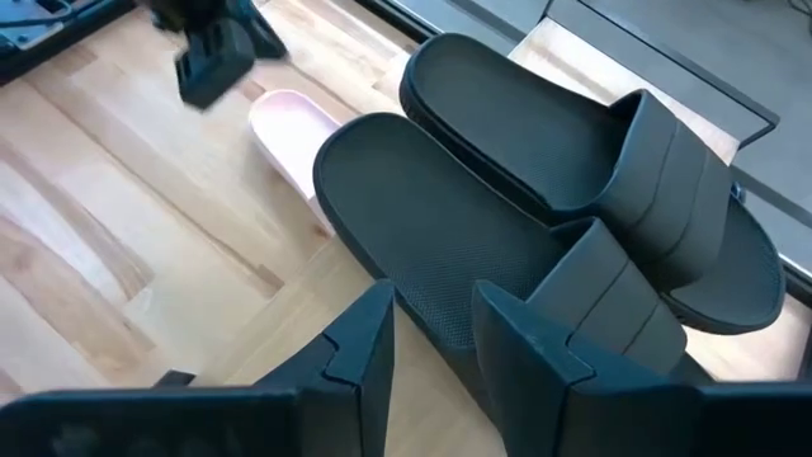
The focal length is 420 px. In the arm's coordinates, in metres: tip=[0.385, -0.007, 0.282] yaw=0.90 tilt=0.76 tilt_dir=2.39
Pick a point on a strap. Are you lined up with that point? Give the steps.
Strap: pixel (609, 292)
Going straight down, the gripper lands at: (403, 354)
Error right in the image ≈ 0.096 m
Error up in the image ≈ 0.022 m
Image right, in the arm's axes = (cos(yaw), sin(yaw)) = (cos(0.90), sin(0.90)) = (0.622, 0.783)
Image up, in the arm's axes = (-sin(yaw), cos(yaw)) = (-0.783, 0.622)
Move = error right × image right + error up × image up = 0.096 × (0.622, 0.783) + 0.022 × (-0.783, 0.622) = (0.042, 0.089) m
Target = tip + move = (0.385, -0.007) + (0.042, 0.089) = (0.427, 0.082) m
Distance to move = √(0.042² + 0.089²) = 0.098 m
Lined up (within 0.02 m)? 0.098 ≥ 0.02, so no
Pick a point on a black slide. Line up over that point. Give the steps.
Black slide: pixel (419, 241)
Going straight down, the gripper lands at: (403, 354)
Error right in the image ≈ 0.007 m
Error up in the image ≈ 0.060 m
Image right, in the arm's axes = (cos(yaw), sin(yaw)) = (cos(0.90), sin(0.90)) = (0.622, 0.783)
Image up, in the arm's axes = (-sin(yaw), cos(yaw)) = (-0.783, 0.622)
Move = error right × image right + error up × image up = 0.007 × (0.622, 0.783) + 0.060 × (-0.783, 0.622) = (-0.043, 0.043) m
Target = tip + move = (0.385, -0.007) + (-0.043, 0.043) = (0.342, 0.036) m
Distance to move = √((-0.043)² + 0.043²) = 0.061 m
Already lined up (within 0.02 m)? 0.061 ≥ 0.02, so no
